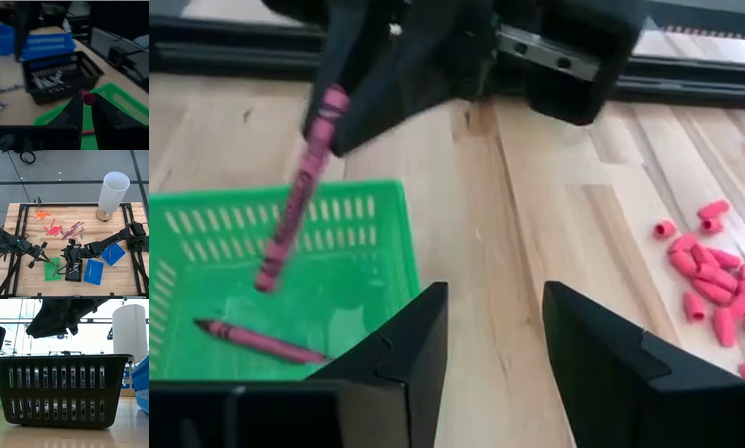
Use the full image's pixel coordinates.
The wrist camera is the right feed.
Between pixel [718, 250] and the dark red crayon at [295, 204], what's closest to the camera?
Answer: It looks like the dark red crayon at [295, 204] is nearer.
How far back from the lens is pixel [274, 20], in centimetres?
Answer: Looks like 44.9 cm.
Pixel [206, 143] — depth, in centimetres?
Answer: Maybe 33.4 cm.
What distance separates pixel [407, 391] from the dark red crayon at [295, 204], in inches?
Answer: Roughly 4.3 in in a straight line.
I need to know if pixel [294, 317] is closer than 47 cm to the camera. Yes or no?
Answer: yes
